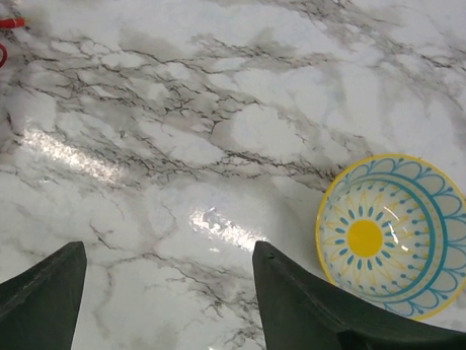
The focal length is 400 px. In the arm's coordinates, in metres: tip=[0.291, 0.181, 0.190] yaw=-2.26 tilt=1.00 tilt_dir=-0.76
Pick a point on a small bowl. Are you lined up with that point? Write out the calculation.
Small bowl: at (396, 241)
Spot straight below the gripper: (155, 251)
Error right in the picture ≈ 0.201 m
Error up in the picture ≈ 0.005 m
Picture right, in the arm's axes = (cos(yaw), sin(yaw)) = (cos(-2.26), sin(-2.26)) = (-0.636, -0.772)
Picture up, in the arm's axes = (-sin(yaw), cos(yaw)) = (0.772, -0.636)
Move = error right × picture right + error up × picture up = 0.201 × (-0.636, -0.772) + 0.005 × (0.772, -0.636) = (-0.124, -0.158) m
Goal = tip + move = (0.291, 0.181) + (-0.124, -0.158) = (0.167, 0.023) m
Length of the move = √((-0.124)² + (-0.158)²) = 0.201 m
Lined up (within 0.02 m)? 0.201 ≥ 0.02, so no
